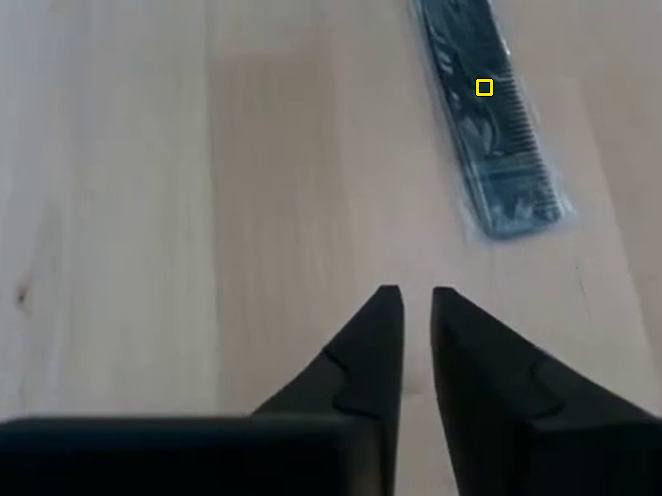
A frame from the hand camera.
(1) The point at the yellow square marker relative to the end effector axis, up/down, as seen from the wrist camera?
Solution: Up by 3.4 cm
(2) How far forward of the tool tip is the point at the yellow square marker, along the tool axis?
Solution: 10.7 cm
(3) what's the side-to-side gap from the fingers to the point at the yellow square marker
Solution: Right by 3.2 cm
